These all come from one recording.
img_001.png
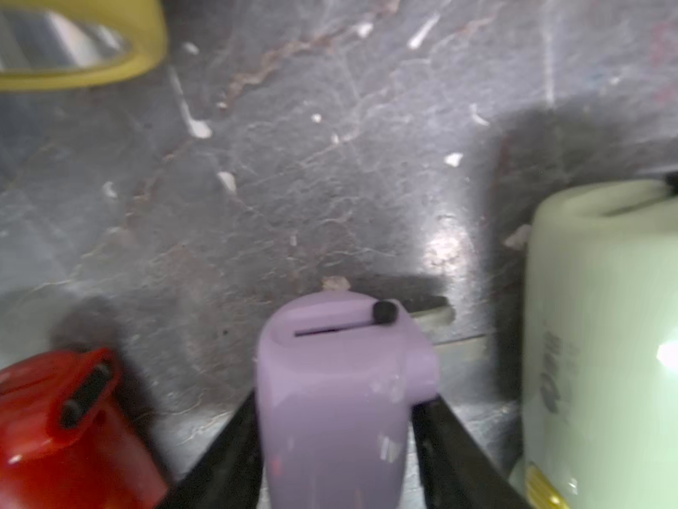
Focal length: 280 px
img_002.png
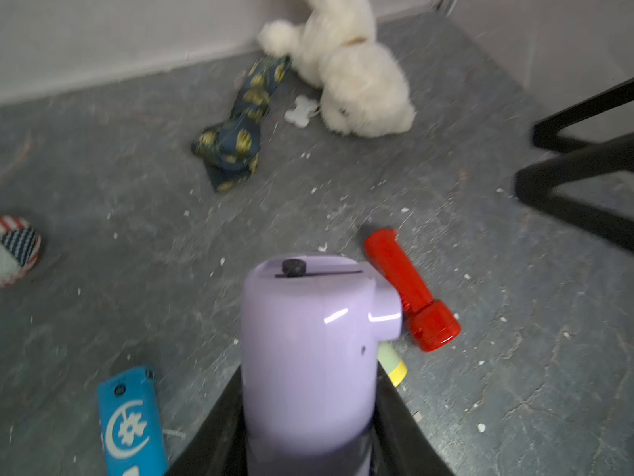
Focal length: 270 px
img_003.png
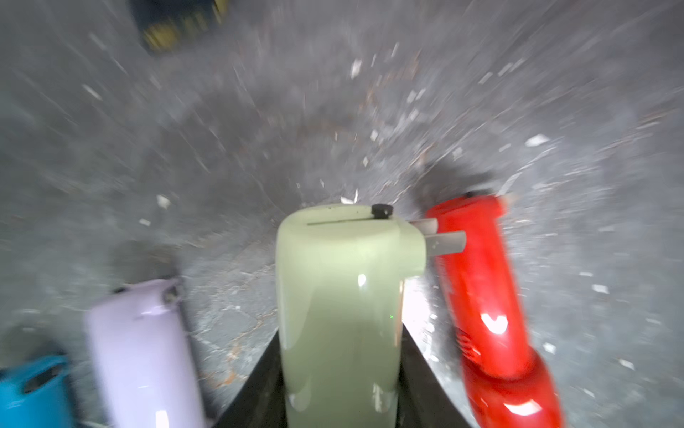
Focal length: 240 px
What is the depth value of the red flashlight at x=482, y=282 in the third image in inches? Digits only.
4.8
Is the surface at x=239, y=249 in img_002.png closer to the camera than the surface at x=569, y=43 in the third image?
No
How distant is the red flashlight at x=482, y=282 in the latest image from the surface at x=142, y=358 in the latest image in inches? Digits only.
7.0
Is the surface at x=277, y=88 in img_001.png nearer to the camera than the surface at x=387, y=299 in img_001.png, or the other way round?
surface at x=277, y=88 in img_001.png
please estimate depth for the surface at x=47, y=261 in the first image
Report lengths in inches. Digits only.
3.1
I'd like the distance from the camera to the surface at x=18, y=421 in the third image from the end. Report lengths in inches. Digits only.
2.7
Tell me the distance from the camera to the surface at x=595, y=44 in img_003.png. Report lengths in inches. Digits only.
5.9
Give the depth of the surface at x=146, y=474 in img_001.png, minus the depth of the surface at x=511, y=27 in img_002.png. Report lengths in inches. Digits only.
-17.6
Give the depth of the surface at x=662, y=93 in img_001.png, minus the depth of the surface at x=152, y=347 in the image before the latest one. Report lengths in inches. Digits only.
-7.3
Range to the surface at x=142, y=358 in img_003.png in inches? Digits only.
4.9
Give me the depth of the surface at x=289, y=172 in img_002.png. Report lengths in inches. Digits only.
13.5
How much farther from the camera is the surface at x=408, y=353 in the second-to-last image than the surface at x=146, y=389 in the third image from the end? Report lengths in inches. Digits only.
7.5
